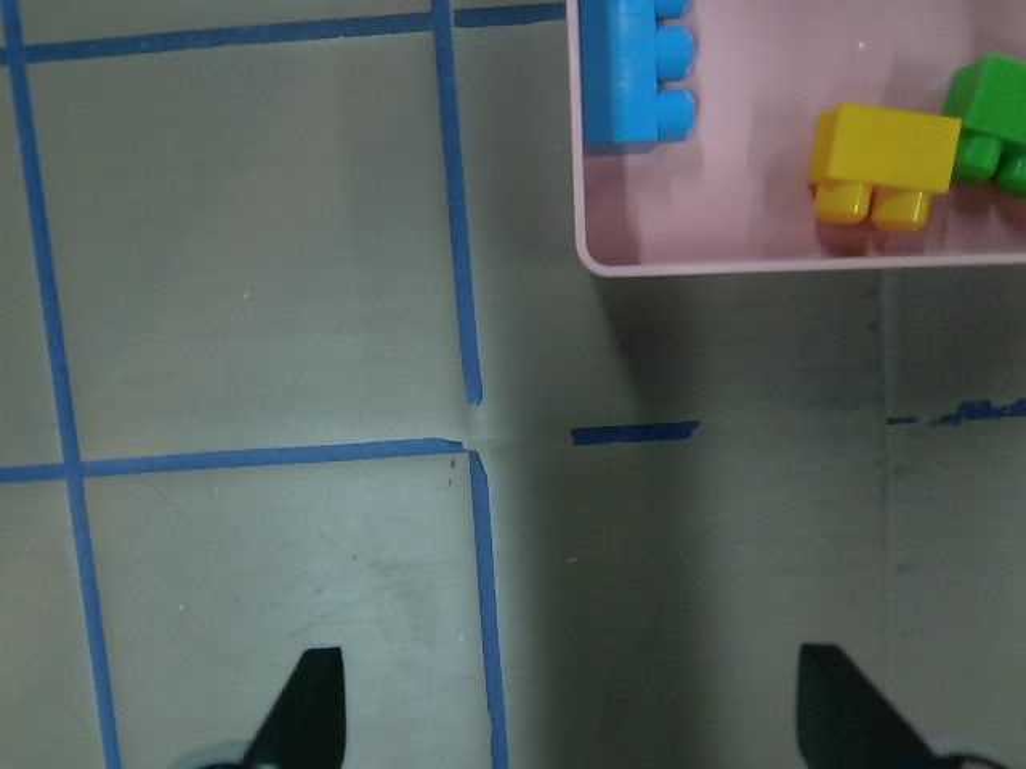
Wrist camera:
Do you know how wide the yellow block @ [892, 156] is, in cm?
6.9 centimeters
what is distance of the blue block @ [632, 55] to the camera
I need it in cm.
38.2 centimeters
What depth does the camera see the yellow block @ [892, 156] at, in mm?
384 millimeters
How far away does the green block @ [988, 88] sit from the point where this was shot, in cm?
38.0 centimeters
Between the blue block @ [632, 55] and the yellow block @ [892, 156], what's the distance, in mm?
144 millimeters
